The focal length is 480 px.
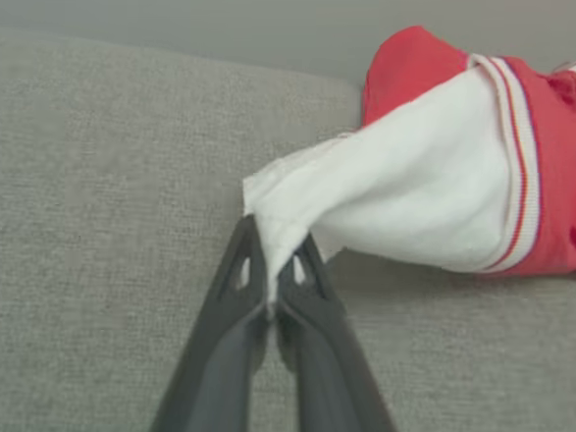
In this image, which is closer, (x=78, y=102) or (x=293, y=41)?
(x=78, y=102)

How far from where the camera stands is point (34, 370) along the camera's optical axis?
0.13 metres

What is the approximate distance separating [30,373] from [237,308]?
0.291 feet

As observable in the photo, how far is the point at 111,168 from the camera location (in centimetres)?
19.0

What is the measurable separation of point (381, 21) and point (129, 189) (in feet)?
1.29

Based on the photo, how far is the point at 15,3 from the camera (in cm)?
46.6

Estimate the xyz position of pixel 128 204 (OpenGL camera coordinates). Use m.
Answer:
(-0.061, 0.004, -0.178)

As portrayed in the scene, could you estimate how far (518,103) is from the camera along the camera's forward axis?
16.0 centimetres

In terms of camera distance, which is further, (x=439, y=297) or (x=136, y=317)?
(x=439, y=297)

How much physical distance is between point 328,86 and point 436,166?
0.539 feet

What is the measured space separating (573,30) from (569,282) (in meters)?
0.41

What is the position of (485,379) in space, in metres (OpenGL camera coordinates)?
(0.065, -0.054, -0.164)

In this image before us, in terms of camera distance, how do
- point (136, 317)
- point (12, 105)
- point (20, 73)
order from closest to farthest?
point (136, 317), point (12, 105), point (20, 73)

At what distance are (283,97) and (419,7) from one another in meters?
0.29

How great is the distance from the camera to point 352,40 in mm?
504

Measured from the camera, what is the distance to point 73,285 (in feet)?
0.49

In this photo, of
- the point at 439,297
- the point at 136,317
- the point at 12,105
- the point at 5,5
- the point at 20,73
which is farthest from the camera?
the point at 5,5

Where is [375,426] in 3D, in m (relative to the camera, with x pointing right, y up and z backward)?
(0.011, -0.027, -0.063)

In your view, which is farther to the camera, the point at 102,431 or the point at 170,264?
the point at 170,264

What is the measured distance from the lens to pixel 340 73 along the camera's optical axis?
528mm

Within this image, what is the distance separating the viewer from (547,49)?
1.709 ft

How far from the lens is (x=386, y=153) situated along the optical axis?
12.6cm

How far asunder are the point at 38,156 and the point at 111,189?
1.37 inches
